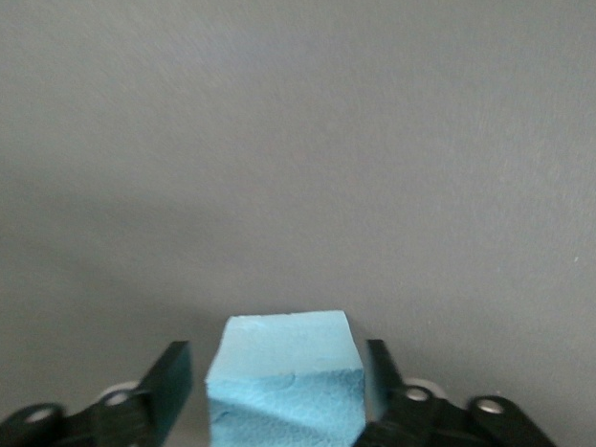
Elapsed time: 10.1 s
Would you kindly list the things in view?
In view are a light blue block, two black gripper fingers with metal screws, and a plain grey surface.

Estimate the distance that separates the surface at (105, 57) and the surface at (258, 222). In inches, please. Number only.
4.3

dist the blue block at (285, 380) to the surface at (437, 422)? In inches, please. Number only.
2.3

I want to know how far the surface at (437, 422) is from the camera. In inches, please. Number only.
3.9

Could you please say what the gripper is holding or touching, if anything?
It appears to be a light blue block

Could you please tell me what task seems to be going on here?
The robot seems to be picking up or placing a light blue foam-like block on a grey surface.

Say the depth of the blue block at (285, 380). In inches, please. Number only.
5.4

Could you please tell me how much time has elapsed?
The elapsed time is 10.1 seconds.

